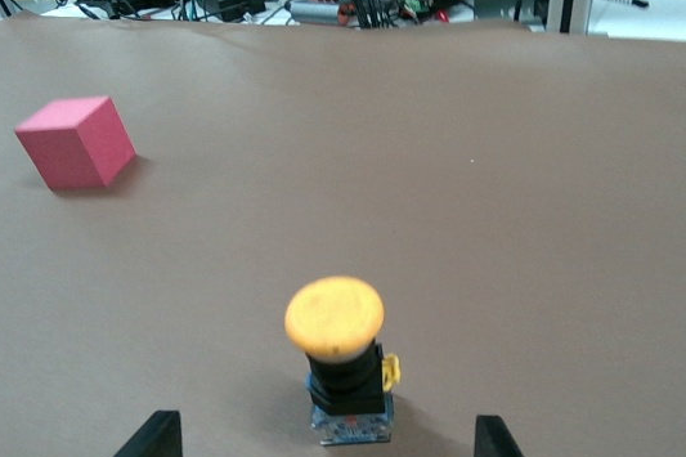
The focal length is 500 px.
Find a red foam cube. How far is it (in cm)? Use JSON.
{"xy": [77, 144], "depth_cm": 41.2}
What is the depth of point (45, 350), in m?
0.297
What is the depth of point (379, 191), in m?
0.381
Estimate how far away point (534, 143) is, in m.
0.406
